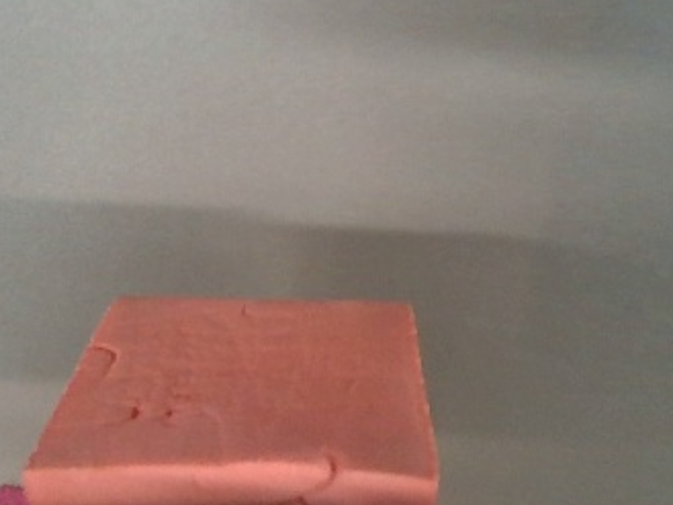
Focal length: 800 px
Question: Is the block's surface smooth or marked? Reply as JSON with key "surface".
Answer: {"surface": "marked"}

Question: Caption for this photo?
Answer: A reddish-orange block with small cracks and dents in front of a plain grey surface.

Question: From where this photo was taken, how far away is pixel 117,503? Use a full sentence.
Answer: The depth of pixel 117,503 is 4.6 inches.

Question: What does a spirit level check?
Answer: It checks whether a surface is perfectly horizontal or vertical.

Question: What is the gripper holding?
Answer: Nothing that can be seen; no gripper fingers are clearly in view.

